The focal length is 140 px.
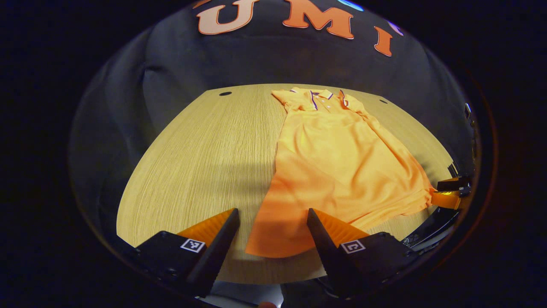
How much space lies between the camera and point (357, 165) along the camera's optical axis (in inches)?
7.97

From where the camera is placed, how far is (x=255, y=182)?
186 mm

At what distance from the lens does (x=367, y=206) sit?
0.146 m

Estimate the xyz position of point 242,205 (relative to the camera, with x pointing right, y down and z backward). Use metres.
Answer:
(-0.038, 0.068, -0.160)

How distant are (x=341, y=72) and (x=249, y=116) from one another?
1.936 feet

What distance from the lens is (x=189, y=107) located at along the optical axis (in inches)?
15.92

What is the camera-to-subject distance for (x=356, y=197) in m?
0.159

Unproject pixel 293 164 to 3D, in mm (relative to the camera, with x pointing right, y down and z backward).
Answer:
(32, 13, -206)

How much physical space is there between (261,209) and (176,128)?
1.101ft

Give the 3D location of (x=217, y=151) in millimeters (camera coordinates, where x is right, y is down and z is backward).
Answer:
(-100, -13, -232)

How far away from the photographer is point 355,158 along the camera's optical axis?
0.214 metres

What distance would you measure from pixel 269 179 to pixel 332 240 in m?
0.127

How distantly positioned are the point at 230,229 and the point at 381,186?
0.727ft

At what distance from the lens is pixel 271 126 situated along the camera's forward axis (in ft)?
0.946

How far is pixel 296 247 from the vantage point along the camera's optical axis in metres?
0.119

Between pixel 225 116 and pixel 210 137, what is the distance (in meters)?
0.100

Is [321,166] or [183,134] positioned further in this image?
[183,134]

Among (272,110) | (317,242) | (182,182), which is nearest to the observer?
(317,242)

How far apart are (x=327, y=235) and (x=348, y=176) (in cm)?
13.1

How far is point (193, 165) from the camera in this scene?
0.208 m

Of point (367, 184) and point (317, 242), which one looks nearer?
point (317, 242)

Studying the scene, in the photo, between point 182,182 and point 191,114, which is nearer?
point 182,182

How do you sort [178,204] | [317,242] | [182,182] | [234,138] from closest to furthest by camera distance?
[317,242], [178,204], [182,182], [234,138]
